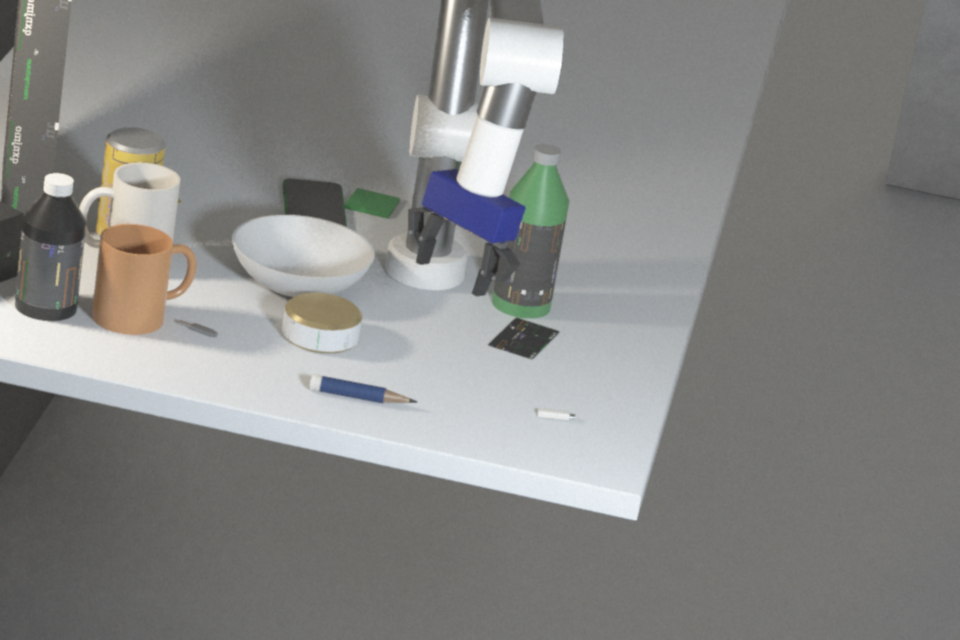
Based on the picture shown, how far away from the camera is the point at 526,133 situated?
14.395 ft

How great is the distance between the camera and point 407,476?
206.55 inches

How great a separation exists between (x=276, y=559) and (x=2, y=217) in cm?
130.9

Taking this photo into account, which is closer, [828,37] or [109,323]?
[109,323]

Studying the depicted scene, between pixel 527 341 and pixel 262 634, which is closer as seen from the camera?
pixel 527 341

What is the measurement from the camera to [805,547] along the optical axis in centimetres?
523.3

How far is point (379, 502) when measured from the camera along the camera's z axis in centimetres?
516.2

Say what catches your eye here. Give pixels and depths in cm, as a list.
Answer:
- card [524, 338]: 386.2 cm
- tile [372, 203]: 411.3 cm

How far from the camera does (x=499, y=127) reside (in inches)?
139.78

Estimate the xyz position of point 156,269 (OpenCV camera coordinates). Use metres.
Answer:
(-0.344, -0.054, 3.706)

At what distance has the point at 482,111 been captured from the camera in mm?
3555

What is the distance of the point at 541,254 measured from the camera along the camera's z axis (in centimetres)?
387.6

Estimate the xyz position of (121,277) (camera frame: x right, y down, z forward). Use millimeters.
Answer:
(-381, -45, 3701)

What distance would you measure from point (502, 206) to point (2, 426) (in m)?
1.63

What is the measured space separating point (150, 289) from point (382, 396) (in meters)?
0.28

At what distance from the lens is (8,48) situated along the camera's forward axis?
4574mm

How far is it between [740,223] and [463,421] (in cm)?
267.1
